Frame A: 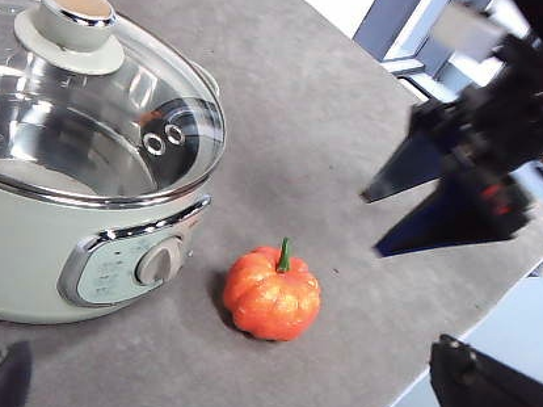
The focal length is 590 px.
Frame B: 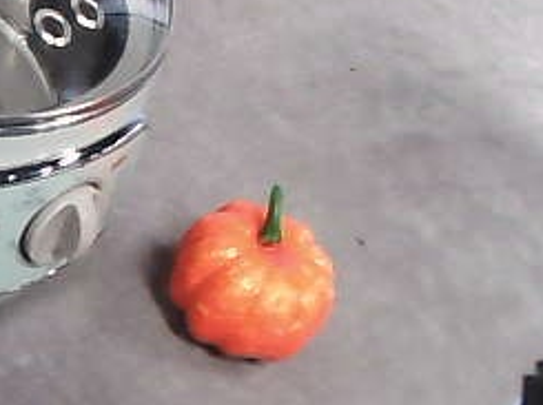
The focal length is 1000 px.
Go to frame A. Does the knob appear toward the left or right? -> left
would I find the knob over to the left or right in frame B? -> left
